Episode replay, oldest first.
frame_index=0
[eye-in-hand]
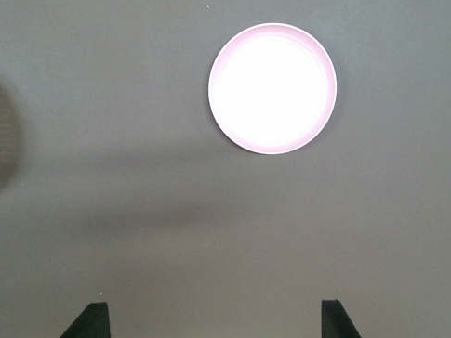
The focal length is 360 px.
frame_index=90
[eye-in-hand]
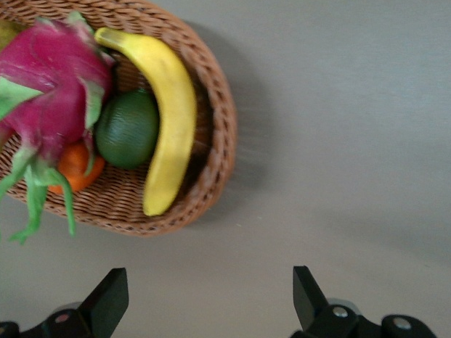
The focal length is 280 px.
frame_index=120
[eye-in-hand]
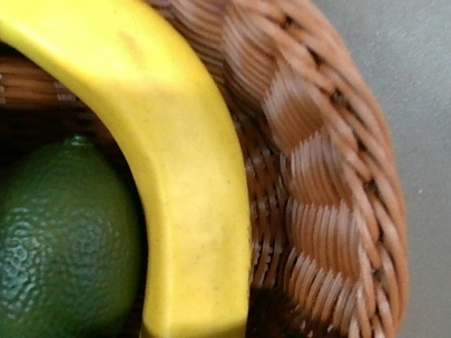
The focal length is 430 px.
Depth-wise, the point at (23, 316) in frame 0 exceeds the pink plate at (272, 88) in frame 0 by 10.8 cm.
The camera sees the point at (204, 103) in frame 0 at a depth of 58.3 cm.
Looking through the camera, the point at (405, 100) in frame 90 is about 28.7 cm away.
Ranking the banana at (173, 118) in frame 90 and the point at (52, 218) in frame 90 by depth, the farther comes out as the point at (52, 218) in frame 90.
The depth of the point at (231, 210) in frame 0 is 61.9 cm.
